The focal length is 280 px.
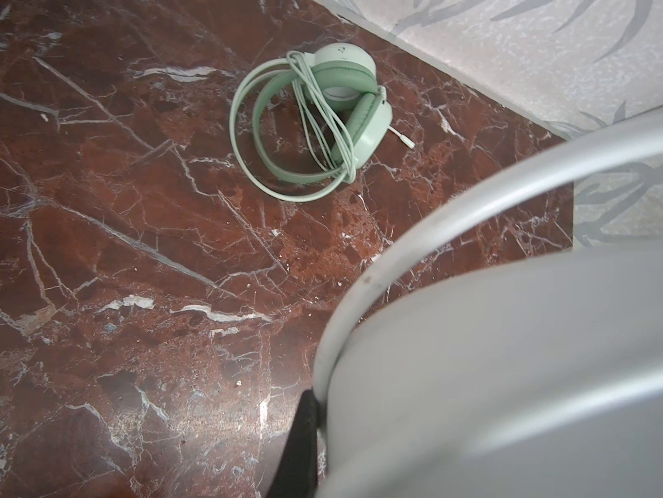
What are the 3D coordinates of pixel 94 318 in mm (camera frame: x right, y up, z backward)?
(-268, -73, -311)

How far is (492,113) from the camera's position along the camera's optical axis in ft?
2.00

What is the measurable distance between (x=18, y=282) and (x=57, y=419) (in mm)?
142

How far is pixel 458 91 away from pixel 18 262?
0.73 m

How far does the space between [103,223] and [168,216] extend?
0.07 m

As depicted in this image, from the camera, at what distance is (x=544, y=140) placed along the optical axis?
680 millimetres

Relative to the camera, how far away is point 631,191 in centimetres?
66.7

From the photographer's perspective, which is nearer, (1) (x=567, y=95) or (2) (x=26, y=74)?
(2) (x=26, y=74)

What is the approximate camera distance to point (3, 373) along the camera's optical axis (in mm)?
278

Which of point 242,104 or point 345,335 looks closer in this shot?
point 345,335

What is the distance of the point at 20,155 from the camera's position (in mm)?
293

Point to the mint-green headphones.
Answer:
[318, 120]

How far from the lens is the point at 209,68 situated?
377mm

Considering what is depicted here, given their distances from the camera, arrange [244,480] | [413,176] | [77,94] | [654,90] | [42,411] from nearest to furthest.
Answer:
[42,411] → [77,94] → [244,480] → [413,176] → [654,90]

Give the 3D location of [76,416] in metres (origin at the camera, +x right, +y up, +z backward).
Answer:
(-0.278, -0.170, -0.299)

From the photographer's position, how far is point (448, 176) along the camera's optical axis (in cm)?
54.5

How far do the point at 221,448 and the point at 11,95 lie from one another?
1.464 ft

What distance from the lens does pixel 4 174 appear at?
0.29 metres
